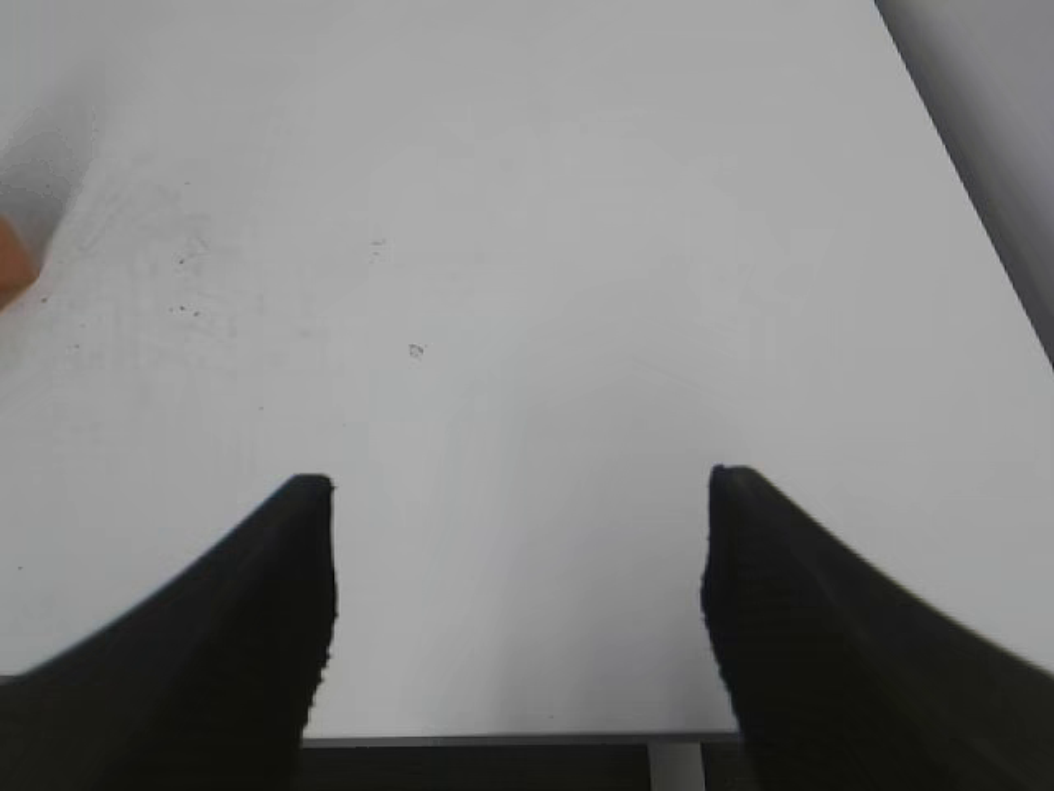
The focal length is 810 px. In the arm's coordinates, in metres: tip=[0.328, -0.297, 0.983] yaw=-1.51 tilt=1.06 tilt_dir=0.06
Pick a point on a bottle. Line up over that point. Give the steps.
Bottle: at (12, 259)
Spot straight below the gripper: (517, 785)
Offset right in the picture ≈ -0.267 m
Offset up in the picture ≈ 0.257 m
Picture right, in the arm's axes = (cos(yaw), sin(yaw)) = (cos(-1.51), sin(-1.51)) = (0.061, -0.998)
Picture up, in the arm's axes = (-sin(yaw), cos(yaw)) = (0.998, 0.061)
Move = offset right * picture right + offset up * picture up = -0.267 * (0.061, -0.998) + 0.257 * (0.998, 0.061) = (0.240, 0.282) m
Target = tip + move = (0.328, -0.297) + (0.240, 0.282) = (0.568, -0.015) m
Distance to move = sqrt(0.240^2 + 0.282^2) = 0.370 m
Lined up before moving (within 0.02 m)? 0.370 >= 0.02, so no
